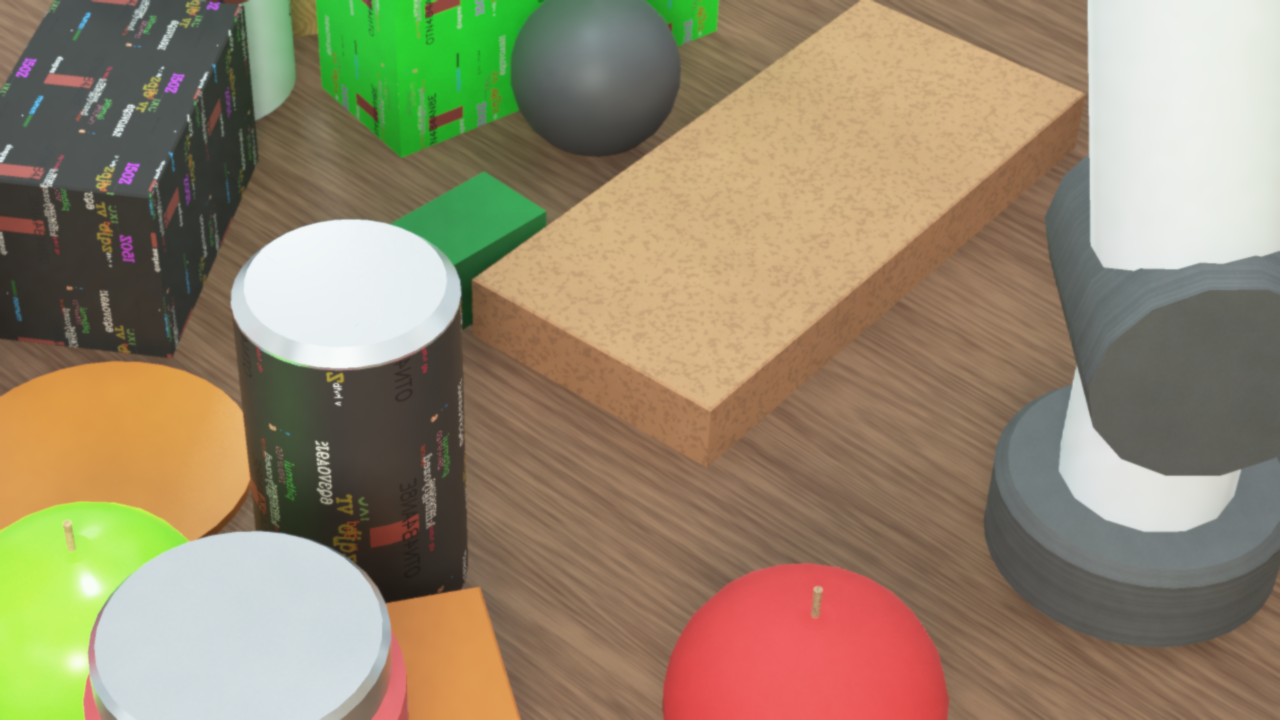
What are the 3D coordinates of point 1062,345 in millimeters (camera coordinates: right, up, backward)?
(153, 5, -854)

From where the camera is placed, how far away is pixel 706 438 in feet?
2.596

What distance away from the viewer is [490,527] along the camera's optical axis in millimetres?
776

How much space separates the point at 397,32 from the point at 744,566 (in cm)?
25.9

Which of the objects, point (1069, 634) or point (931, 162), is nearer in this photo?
point (1069, 634)

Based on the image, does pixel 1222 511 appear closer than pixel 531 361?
Yes

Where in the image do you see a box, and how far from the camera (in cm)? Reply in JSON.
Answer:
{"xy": [775, 227], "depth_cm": 85.7}

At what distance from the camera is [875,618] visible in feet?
2.139

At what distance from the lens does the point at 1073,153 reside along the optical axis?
37.17 inches

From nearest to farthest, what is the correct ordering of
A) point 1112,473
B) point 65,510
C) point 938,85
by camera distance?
point 65,510 < point 1112,473 < point 938,85

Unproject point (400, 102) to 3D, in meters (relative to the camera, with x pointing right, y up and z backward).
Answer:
(-0.093, 0.099, -0.910)

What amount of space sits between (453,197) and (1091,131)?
273 millimetres

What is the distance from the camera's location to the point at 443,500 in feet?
2.331

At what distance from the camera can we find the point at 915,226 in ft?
2.822

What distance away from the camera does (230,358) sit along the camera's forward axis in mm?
835

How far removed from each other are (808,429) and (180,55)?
0.263 metres

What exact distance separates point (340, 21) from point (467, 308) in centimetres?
14.8

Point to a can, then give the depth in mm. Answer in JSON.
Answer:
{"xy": [357, 400], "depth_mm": 664}

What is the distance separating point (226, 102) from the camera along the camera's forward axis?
867mm
